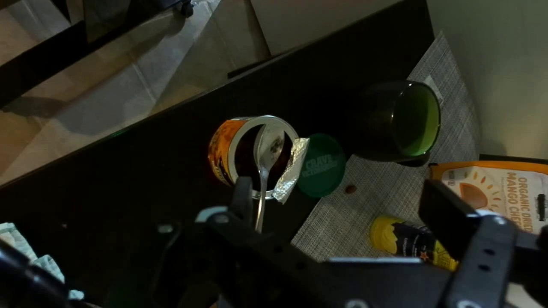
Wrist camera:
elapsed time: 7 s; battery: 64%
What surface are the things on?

They are on a dark table, partly covered by a grey woven mat.

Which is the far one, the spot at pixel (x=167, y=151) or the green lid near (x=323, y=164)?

the green lid near (x=323, y=164)

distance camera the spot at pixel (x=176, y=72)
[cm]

105.8 cm

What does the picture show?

A robot gripper is over a dark table with an open can with a spoon on it, a green lid, a dark mug with a green inside, a yellow container and an orange and white package.

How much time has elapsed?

7 seconds have elapsed.

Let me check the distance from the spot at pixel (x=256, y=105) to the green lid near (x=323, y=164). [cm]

12.7 cm

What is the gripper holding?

The gripper doesn't appear to be holding anything.

